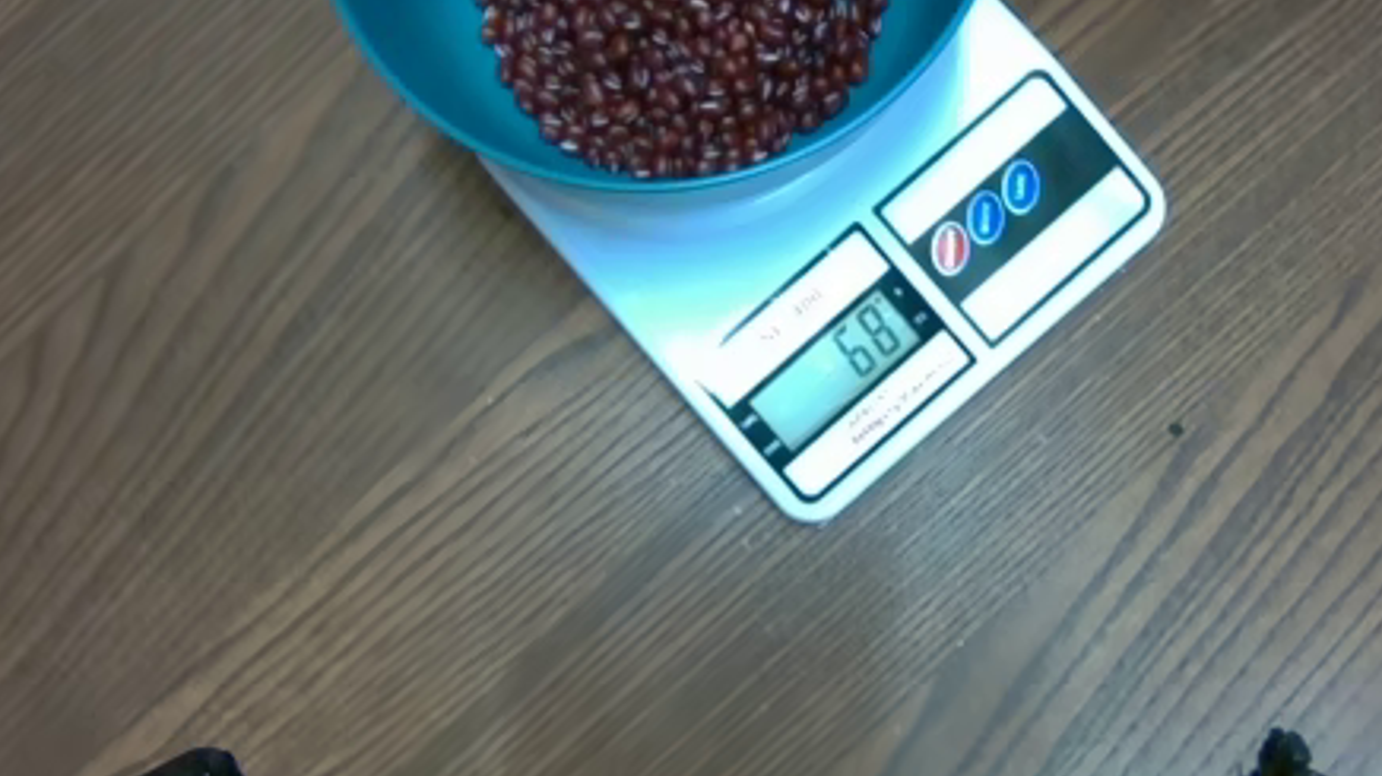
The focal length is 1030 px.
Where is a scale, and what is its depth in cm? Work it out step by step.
Pixel: (828, 289)
Edge pixels: (649, 354), (1030, 28)
Apparent span = sqrt((1030 - 649)^2 + (354 - 28)^2) = 501 px
Physical span: about 15.3 cm
Distance from the camera = focal length * physical span / apparent span = 1030 * 15.3 / 501 = 31.5 cm
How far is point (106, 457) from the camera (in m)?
0.34
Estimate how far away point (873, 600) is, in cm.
32.3
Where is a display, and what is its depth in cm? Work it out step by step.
Pixel: (870, 343)
Edge pixels: (771, 426), (901, 315)
Apparent span = sqrt((901 - 771)^2 + (426 - 315)^2) = 171 px
Physical span: about 5.2 cm
Distance from the camera = focal length * physical span / apparent span = 1030 * 5.2 / 171 = 31.3 cm
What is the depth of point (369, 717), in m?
0.33
